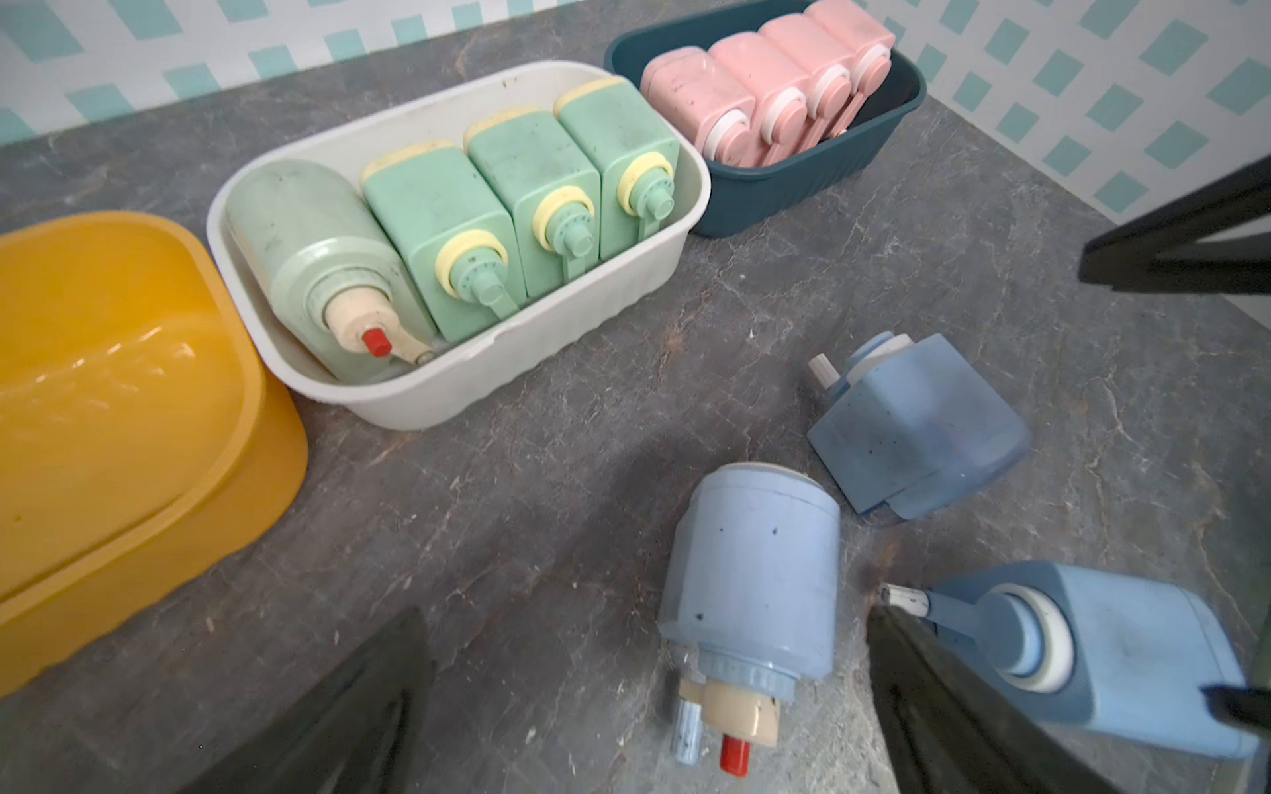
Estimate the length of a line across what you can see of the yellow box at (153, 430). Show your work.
Actual size: about 16.1 cm
Endpoints: (153, 216), (153, 603)
Size in pixels = 603 - 216 = 387 px
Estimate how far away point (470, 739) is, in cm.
18.6
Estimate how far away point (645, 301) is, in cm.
30.3
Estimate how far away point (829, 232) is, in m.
0.357
